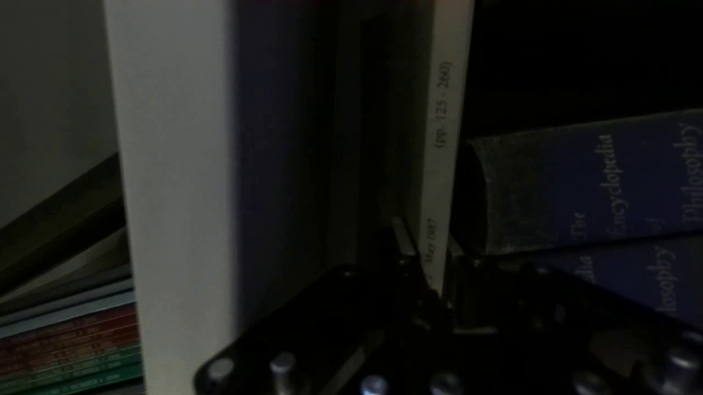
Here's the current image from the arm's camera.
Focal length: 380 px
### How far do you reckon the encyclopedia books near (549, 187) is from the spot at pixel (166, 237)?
Approximately 13.1 centimetres.

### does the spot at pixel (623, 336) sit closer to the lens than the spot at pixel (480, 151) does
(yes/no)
Yes

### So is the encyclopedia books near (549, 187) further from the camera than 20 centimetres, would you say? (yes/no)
No

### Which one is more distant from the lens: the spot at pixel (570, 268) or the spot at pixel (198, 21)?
The spot at pixel (570, 268) is farther.

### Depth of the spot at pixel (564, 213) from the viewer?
Maybe 14.2 centimetres.

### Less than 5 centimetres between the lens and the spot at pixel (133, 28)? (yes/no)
No

